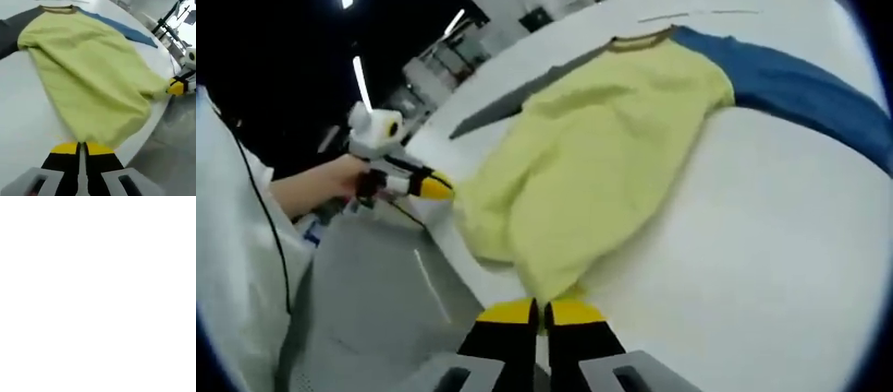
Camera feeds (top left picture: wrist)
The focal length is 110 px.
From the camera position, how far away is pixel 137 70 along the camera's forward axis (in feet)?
0.842

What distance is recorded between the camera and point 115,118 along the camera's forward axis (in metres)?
0.158

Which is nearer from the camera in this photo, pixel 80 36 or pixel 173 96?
pixel 80 36

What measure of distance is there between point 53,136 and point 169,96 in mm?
342

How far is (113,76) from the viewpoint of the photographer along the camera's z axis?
0.193 meters

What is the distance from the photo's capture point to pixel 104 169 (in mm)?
65

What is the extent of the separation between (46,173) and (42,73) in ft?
0.446

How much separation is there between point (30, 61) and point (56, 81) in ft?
0.187

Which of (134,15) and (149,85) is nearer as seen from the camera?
(149,85)

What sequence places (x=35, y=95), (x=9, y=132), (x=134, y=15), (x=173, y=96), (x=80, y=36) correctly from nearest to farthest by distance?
1. (x=9, y=132)
2. (x=35, y=95)
3. (x=80, y=36)
4. (x=173, y=96)
5. (x=134, y=15)

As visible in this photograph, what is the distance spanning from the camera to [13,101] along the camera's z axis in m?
0.114

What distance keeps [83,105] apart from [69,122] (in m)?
0.031

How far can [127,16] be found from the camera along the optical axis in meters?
0.593

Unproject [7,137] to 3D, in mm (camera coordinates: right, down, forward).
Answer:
(-101, 48, 93)

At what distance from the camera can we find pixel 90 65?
190mm

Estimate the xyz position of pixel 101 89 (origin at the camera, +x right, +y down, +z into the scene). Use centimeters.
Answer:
(0.6, -1.2, 16.6)

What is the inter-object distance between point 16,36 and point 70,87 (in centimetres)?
15.5

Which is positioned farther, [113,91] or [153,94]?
[153,94]

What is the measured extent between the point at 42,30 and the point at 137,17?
5223mm

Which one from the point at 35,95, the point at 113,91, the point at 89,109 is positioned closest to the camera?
the point at 35,95

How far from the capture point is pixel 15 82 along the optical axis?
0.124m

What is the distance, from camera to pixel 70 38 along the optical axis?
0.641 feet

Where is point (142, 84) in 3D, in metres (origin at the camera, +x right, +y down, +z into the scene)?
(0.094, -0.028, 0.226)
